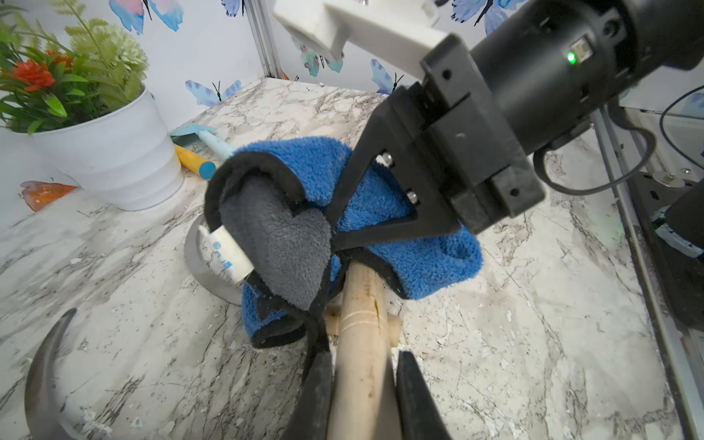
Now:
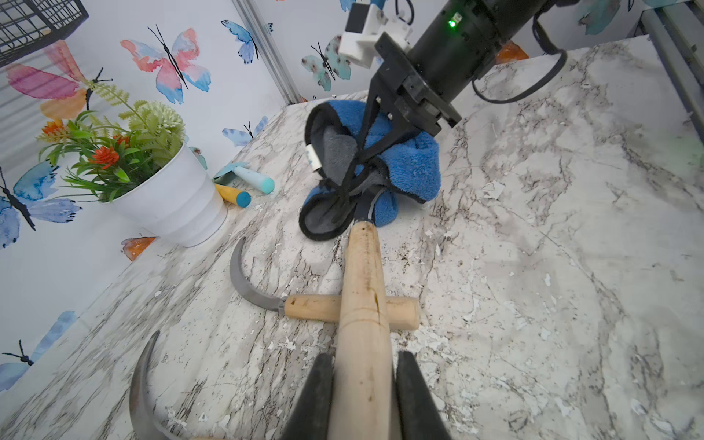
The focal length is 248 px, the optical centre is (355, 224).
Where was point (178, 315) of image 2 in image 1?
[105, 293]
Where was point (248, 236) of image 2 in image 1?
hidden
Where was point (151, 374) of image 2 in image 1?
[61, 364]
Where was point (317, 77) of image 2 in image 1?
[305, 58]
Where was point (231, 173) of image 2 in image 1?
[193, 135]
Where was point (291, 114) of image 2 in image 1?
[271, 89]
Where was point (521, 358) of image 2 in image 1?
[484, 384]
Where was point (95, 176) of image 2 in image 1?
[7, 94]
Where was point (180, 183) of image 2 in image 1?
[135, 135]
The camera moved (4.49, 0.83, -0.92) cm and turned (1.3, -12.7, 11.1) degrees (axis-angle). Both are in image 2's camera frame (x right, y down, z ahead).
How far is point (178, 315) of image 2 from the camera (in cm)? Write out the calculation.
Match in image 1: (105, 293)
Lens distortion: small
Corrected for the turn = (105, 293) rotated by (-1.3, 12.7, -11.1) degrees = (210, 322)
Parallax in x = 210 − 178 = 32 px
Pixels from centre = 210 − 355 = -145 px
Depth = (focal length × move right − pixels from centre × move ahead) ÷ parallax = (248 × 4.49 − (-145) × (-0.92)) ÷ 32 = (1113.52 − 133.4) ÷ 32 = 980.12 ÷ 32 = 30.6 cm
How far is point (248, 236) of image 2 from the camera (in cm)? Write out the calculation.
Match in image 1: hidden, so can't triangulate
Depth ≈ 36.1 cm
